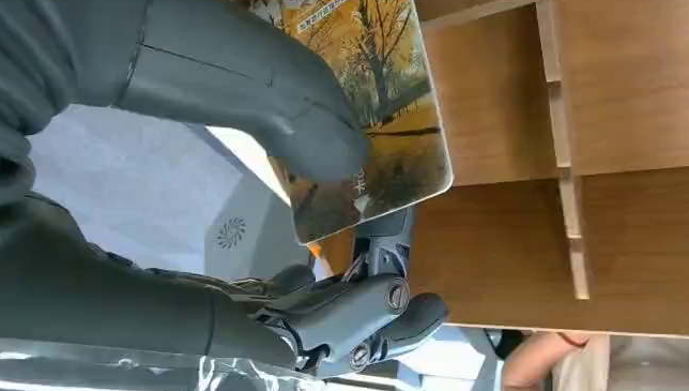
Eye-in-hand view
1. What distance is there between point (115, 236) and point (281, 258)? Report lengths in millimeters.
2380 mm
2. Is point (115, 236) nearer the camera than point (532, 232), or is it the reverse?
point (532, 232)
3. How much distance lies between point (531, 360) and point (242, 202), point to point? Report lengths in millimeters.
813 mm
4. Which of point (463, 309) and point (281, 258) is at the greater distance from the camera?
point (281, 258)
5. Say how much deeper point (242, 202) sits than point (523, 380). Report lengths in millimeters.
386 mm
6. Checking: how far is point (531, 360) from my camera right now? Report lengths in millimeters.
881 mm
